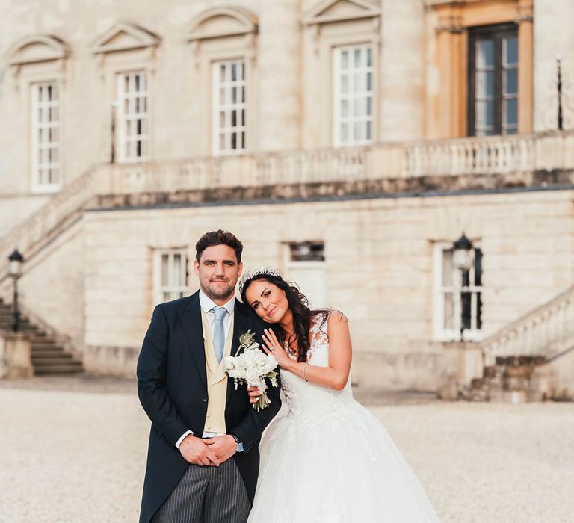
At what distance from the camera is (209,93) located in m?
30.6

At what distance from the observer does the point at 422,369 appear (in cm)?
2434

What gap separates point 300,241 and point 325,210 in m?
0.89

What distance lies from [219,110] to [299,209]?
5.84 meters

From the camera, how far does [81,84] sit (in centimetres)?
3262

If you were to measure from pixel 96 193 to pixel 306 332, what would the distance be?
2225 cm

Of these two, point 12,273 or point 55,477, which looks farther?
point 12,273

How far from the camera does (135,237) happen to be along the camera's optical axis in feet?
92.1

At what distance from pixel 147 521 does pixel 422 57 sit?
2143 centimetres

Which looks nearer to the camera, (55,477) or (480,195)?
(55,477)

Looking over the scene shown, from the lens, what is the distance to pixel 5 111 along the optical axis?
34094 millimetres

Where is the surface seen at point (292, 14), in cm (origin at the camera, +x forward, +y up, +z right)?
(2861, 552, 13)

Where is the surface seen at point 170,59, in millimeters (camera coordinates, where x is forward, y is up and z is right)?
(31047, 4901, -2836)

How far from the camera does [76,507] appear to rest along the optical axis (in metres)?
11.2

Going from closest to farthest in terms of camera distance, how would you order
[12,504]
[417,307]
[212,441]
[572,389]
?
[212,441]
[12,504]
[572,389]
[417,307]

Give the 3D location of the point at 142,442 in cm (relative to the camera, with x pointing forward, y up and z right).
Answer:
(1550, -219, -175)

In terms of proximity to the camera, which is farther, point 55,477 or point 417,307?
point 417,307

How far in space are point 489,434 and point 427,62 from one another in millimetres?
12648

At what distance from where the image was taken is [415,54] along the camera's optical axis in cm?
2667

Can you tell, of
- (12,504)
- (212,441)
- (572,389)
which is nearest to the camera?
(212,441)

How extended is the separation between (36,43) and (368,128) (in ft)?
32.1

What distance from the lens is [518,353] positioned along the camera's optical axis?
21.4 m

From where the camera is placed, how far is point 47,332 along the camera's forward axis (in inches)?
1175
